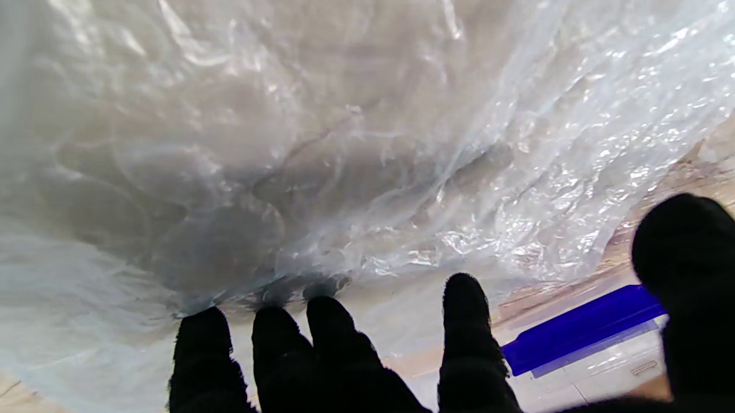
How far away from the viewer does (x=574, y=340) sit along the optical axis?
0.31 meters

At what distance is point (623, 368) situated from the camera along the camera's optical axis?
0.60 m

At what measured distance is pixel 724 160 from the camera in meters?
0.18

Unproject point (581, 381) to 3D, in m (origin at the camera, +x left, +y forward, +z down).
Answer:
(-0.358, 0.558, 0.292)

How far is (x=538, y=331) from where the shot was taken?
1.106 feet

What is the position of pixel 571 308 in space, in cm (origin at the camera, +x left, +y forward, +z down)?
(-20.0, 33.0, 10.0)

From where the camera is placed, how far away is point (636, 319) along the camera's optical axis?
11.54 inches

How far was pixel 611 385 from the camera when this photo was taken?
1.876 ft

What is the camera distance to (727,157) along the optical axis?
0.18m

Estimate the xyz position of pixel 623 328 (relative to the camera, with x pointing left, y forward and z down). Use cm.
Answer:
(-22.7, 29.6, 10.9)

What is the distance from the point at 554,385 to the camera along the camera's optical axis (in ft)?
1.75

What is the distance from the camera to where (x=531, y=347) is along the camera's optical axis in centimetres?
33.3
